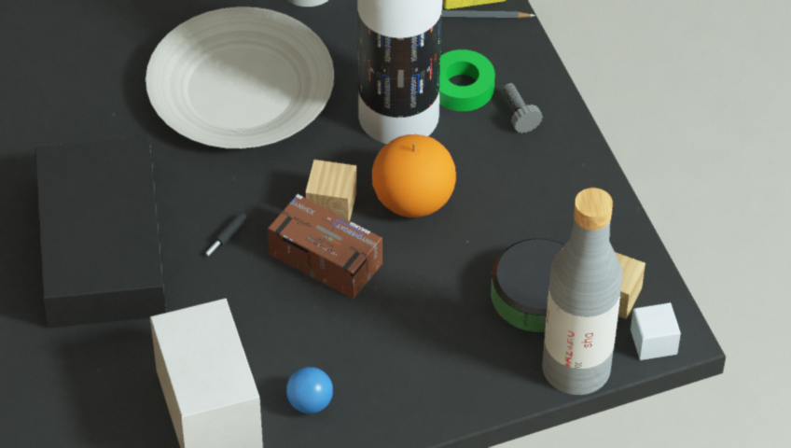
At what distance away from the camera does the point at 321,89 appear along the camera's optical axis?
2.422m

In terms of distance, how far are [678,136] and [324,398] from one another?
153.3 centimetres

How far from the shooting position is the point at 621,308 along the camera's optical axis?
2.270 m

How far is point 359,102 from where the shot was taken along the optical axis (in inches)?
94.40

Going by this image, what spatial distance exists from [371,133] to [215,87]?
160 mm

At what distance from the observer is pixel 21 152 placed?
7.856 feet

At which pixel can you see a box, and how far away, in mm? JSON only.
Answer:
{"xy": [206, 378], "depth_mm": 2139}

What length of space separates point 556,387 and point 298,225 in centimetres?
27.5

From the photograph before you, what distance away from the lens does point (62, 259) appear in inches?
88.97

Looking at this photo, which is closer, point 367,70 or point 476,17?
point 367,70

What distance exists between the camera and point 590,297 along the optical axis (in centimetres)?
211.8

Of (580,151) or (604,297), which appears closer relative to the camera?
(604,297)

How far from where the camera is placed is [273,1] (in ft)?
8.251

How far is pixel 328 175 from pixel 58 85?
0.300 meters

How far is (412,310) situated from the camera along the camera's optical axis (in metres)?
2.284

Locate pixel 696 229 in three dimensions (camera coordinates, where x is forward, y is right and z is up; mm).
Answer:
(3526, 414, -7)

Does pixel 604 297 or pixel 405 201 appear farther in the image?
pixel 405 201

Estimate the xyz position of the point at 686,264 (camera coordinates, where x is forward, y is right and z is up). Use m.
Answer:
(3.488, 0.396, -0.055)

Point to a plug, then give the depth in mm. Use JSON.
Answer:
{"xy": [228, 231], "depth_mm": 2326}
